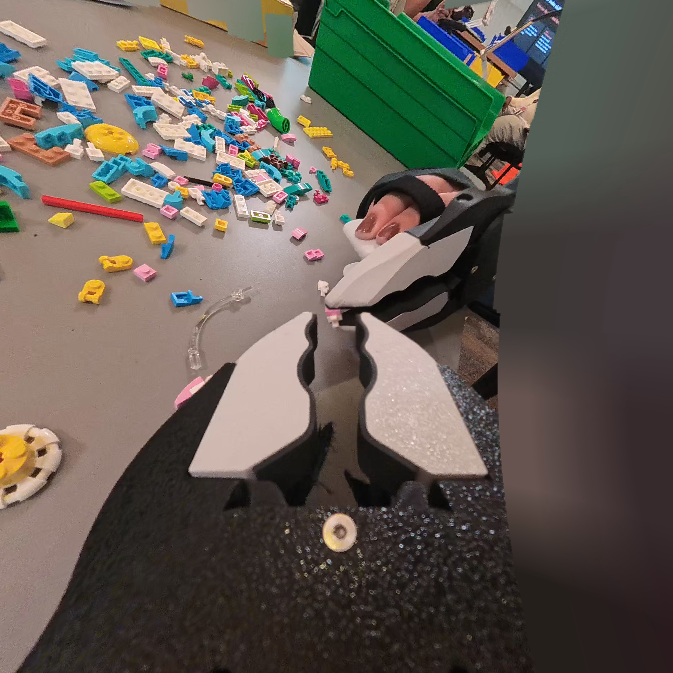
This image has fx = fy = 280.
1. Is point (x=491, y=522) nearer than 39 mm to the camera or not?
A: No
B: Yes
A: No
2. Depth estimate for the green bin seen at (x=396, y=91), please.
A: 653 mm
B: 412 mm
B: 412 mm
3. Depth estimate for point (x=249, y=464), please.
A: 118 mm
B: 35 mm
C: 64 mm
C: 64 mm
4. Which of point (x=240, y=93) and point (x=241, y=382) is at the greater distance from the camera?
A: point (x=240, y=93)
B: point (x=241, y=382)
A: point (x=240, y=93)
5. What's the difference between how far point (x=272, y=196) is and how far point (x=77, y=291) is from the camera?
A: 112 mm
B: 216 mm
A: 112 mm
6. Find the depth of point (x=59, y=645).
A: 41 mm
B: 57 mm
A: 41 mm
